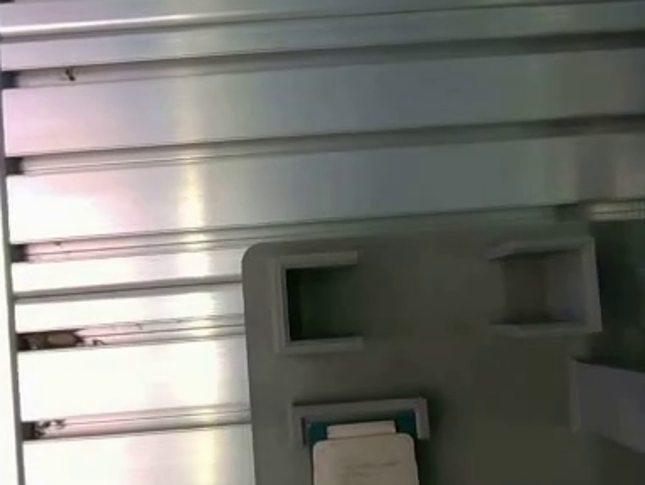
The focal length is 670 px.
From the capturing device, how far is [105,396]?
29.2 centimetres

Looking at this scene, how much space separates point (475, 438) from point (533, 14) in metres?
0.196

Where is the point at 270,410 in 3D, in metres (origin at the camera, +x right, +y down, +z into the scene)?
(-0.023, 0.073, 0.287)

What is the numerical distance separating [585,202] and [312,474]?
174 mm

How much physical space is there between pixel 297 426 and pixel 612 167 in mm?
186

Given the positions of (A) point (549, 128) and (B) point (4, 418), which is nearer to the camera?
(B) point (4, 418)

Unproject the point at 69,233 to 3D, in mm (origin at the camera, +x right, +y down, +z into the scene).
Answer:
(-114, -4, 298)

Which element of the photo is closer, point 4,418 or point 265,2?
point 4,418

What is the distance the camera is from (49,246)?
298mm

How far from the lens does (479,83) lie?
0.311 meters

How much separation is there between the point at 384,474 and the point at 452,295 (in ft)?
0.270

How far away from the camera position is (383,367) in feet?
0.956

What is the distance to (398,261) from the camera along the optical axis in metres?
0.296

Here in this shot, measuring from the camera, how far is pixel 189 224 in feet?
0.985

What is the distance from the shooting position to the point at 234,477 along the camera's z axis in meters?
0.290

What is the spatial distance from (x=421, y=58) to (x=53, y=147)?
17.3 cm

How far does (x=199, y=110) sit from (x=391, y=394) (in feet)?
0.505

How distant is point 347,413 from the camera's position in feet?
0.912

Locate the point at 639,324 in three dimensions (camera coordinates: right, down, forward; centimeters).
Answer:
(14.2, 3.7, 29.8)

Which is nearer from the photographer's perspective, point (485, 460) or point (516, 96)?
point (485, 460)

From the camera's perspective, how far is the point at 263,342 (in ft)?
0.952
